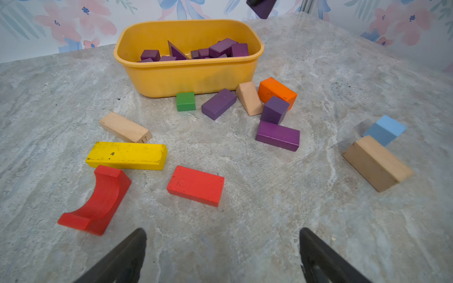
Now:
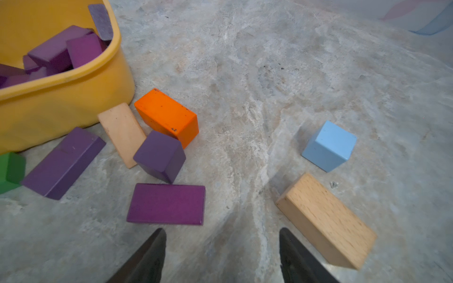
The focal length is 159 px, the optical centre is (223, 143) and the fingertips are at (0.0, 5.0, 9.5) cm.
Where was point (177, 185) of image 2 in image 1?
[283, 126]
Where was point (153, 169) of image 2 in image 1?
[275, 112]
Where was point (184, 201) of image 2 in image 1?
[288, 133]
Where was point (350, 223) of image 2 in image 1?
[396, 162]
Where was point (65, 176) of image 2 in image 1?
[222, 108]
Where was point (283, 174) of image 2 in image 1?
[347, 142]
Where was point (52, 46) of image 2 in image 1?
[220, 46]
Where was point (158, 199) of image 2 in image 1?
[273, 129]
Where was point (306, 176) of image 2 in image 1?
[368, 136]
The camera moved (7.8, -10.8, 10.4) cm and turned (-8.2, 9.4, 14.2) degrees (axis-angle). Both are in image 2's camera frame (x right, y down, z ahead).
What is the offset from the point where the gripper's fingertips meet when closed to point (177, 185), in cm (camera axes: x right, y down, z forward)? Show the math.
In image 1: (283, 126)
Lens distortion: small
With the camera's turn undone = (283, 126) rotated by (8.2, -9.4, -14.2) degrees = (248, 93)
Disparity in y = 93 - 185 = -92 px
Pixels from centre = 93 - 143 = -50 px
Depth = (focal length × move down - pixels from centre × move ahead) / disparity = (159 × (-10.8) - (-50) × 10.4) / (-92) = (-1717.2 - (-520)) / (-92) = -1197.2 / (-92) = 13.0 cm
Right of the camera ≈ -3.7 cm
Down from the camera ≈ 3.2 cm
Offset = (right, down, depth) - fingertips = (-3.7, 3.2, 13.0) - (0.0, 5.0, 9.5) = (-3.7, -1.8, 3.5) cm
Between the fingers? no
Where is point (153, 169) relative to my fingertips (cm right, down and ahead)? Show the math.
In image 1: (275, 112)
Lens distortion: small
With the camera's turn undone = (275, 112) rotated by (8.2, -9.4, -14.2) degrees = (237, 80)
Disparity in y = 80 - 169 = -89 px
Pixels from centre = 80 - 143 = -63 px
Depth = (focal length × move down - pixels from centre × move ahead) / disparity = (159 × (-10.8) - (-63) × 10.4) / (-89) = (-1717.2 - (-655.2)) / (-89) = -1062 / (-89) = 11.9 cm
Right of the camera ≈ -5.3 cm
Down from the camera ≈ 1.8 cm
Offset = (right, down, depth) - fingertips = (-5.3, 1.8, 11.9) - (0.0, 5.0, 9.5) = (-5.3, -3.2, 2.4) cm
Between the fingers? no
